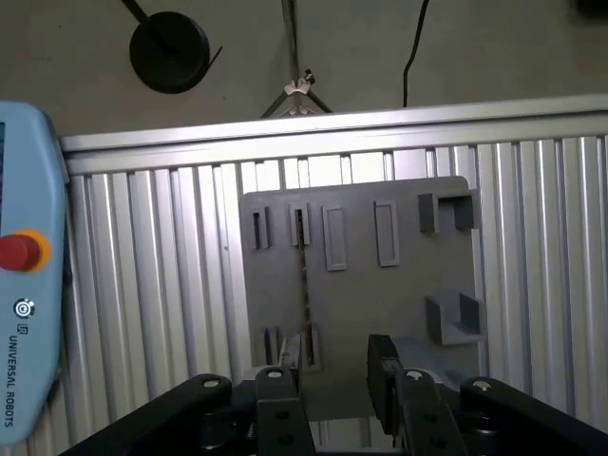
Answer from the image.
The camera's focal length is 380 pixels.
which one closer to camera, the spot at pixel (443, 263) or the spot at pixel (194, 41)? spot at pixel (443, 263)
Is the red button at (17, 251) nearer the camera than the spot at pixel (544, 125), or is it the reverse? red button at (17, 251)
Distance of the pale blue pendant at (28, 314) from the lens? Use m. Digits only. 0.315
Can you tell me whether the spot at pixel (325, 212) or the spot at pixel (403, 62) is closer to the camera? spot at pixel (325, 212)
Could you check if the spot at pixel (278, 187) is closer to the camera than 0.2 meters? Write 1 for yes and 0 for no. 0
